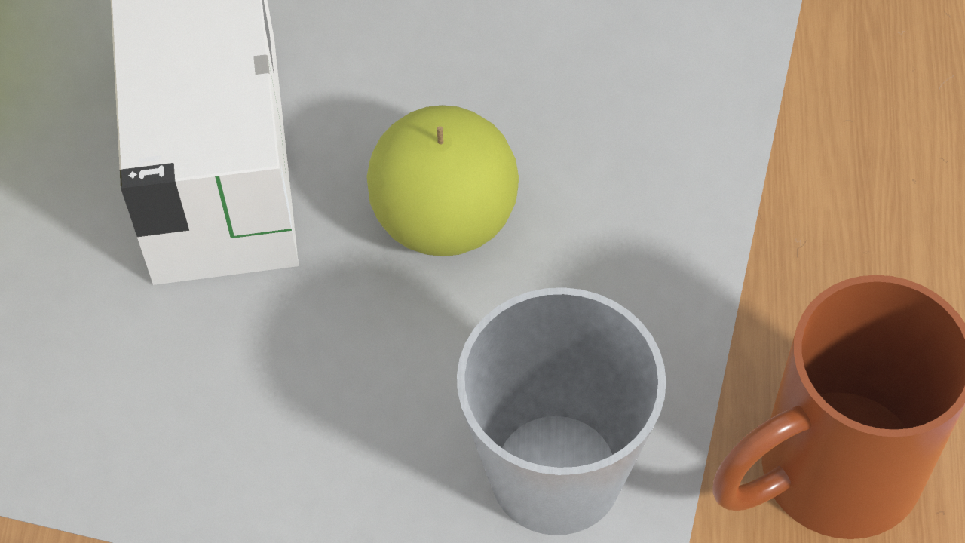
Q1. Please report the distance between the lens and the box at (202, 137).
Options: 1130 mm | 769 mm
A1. 769 mm

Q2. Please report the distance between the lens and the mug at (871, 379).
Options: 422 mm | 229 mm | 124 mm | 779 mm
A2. 779 mm

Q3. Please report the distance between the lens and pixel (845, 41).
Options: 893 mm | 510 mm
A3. 893 mm

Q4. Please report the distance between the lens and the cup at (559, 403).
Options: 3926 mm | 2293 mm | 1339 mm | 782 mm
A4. 782 mm

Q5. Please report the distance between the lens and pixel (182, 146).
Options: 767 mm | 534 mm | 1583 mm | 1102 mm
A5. 767 mm

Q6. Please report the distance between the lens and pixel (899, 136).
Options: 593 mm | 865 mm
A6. 865 mm

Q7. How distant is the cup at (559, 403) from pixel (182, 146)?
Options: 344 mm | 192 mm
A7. 192 mm

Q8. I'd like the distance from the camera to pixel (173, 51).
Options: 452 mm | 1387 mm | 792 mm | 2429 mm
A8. 792 mm

